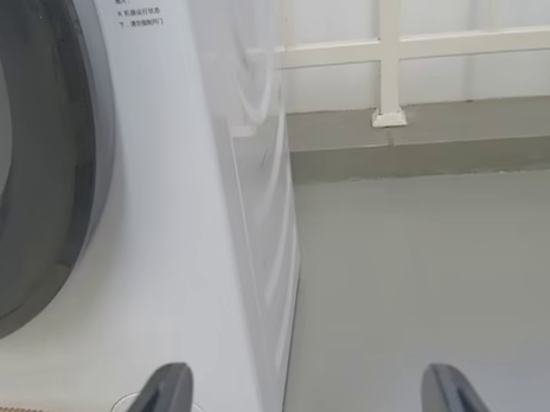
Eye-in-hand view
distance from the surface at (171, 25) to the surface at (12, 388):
15.3 inches
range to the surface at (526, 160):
45.0 inches
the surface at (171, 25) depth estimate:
15.3 inches
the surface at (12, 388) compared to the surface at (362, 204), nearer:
The surface at (12, 388)
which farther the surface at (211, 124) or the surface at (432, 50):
The surface at (432, 50)
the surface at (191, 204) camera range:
17.4 inches
